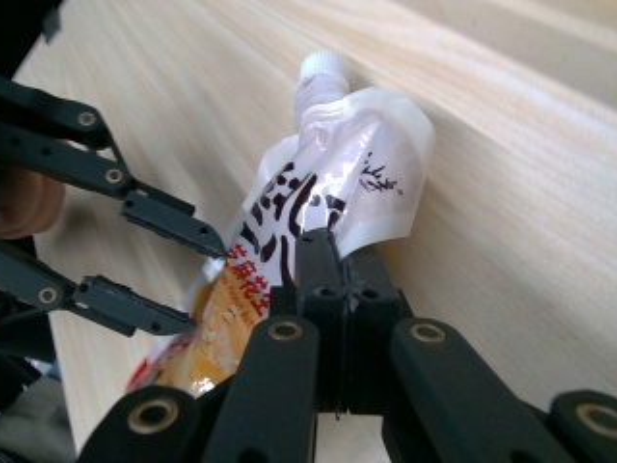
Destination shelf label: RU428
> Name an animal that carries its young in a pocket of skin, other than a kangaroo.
A wombat carries its young in a pocket of skin.
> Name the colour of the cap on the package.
White
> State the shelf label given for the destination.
RU428
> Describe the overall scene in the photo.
A soft, shiny package with a screw cap and printed characters lies on a light wooden table. Black gripper jaws reach in from the bottom, and another pair of black jaws comes in from the left, near a partly visible hand.
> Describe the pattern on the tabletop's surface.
The tabletop has a light wood-grain pattern with fine streaks.
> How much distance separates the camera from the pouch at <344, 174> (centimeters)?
About 9.8 cm
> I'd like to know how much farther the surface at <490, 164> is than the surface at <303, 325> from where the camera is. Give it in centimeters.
About 5.4 cm
